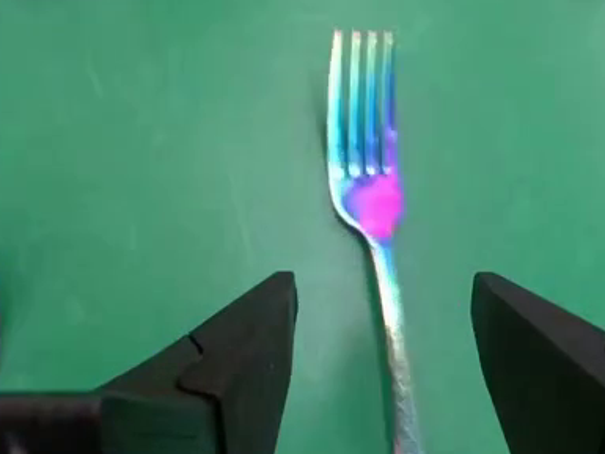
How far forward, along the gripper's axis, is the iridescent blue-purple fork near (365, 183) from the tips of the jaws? 2.8 in
